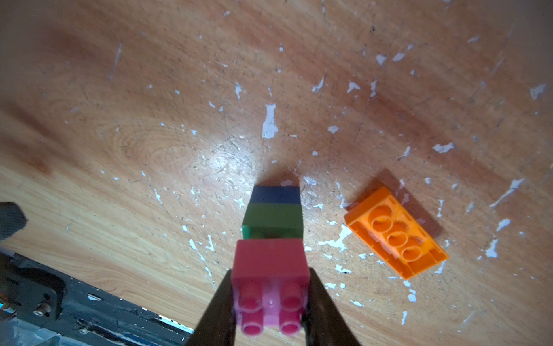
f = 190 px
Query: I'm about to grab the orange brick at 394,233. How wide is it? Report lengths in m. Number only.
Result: 0.032
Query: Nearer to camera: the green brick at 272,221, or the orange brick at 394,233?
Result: green brick
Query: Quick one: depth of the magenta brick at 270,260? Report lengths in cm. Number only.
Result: 8.0
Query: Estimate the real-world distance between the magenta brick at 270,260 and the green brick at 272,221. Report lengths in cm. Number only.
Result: 2.2
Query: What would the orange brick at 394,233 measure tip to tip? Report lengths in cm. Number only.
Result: 6.6
